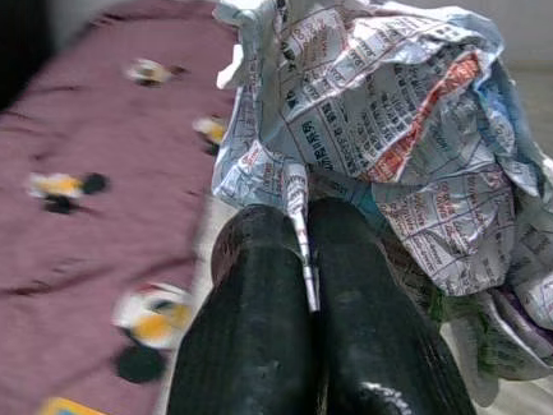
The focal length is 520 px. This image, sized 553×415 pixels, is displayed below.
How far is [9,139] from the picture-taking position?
2.929 feet

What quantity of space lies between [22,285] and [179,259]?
18.7cm

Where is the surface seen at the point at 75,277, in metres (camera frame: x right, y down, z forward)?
(-0.243, 0.085, 0.624)

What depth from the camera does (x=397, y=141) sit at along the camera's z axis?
112 mm

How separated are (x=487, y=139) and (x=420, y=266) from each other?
1.23 inches

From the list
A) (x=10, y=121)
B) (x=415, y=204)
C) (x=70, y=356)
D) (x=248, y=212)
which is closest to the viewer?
(x=248, y=212)

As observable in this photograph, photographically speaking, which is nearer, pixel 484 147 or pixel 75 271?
pixel 484 147

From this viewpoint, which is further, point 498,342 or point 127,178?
point 127,178

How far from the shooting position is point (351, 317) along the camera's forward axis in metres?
0.064

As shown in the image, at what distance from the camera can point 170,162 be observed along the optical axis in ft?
2.832

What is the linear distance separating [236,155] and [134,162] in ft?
2.557

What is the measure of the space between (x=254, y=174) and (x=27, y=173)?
81.0 centimetres

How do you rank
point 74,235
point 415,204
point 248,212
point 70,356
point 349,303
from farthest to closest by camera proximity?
1. point 74,235
2. point 70,356
3. point 415,204
4. point 248,212
5. point 349,303

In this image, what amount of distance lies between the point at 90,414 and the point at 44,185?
0.435 m

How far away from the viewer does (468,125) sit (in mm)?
115

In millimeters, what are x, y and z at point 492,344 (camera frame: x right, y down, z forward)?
(51, 32, 128)

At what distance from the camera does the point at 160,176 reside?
0.830 m

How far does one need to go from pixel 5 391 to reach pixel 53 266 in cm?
18.7

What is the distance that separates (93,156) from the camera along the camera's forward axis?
0.864 meters

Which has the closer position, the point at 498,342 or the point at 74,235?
the point at 498,342

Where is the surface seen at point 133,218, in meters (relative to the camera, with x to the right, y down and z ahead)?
(-0.204, 0.017, 0.735)

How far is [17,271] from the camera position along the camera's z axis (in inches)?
24.61

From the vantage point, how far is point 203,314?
6.6 cm
